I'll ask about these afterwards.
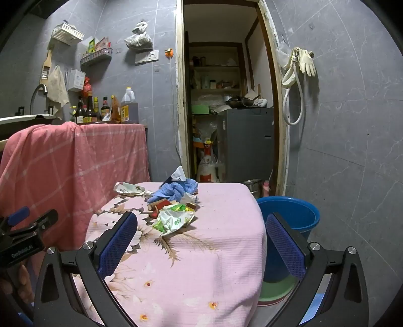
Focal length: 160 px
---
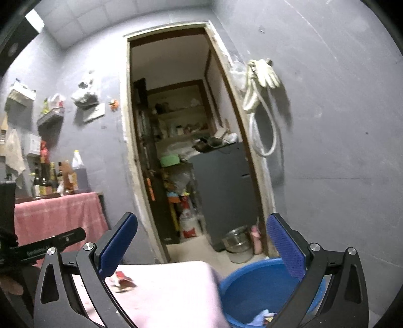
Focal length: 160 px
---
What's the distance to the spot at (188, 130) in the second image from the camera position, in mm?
around 2163mm

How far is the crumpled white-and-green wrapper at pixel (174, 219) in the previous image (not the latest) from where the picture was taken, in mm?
around 304mm

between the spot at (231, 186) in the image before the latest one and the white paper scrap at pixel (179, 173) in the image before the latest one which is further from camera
the spot at (231, 186) in the image before the latest one

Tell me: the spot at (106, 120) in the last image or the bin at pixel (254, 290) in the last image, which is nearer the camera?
the bin at pixel (254, 290) in the last image

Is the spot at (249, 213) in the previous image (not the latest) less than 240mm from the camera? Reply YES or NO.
NO

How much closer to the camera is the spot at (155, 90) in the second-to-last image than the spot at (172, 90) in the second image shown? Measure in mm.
1277mm

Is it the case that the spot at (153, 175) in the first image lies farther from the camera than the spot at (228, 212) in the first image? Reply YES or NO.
YES

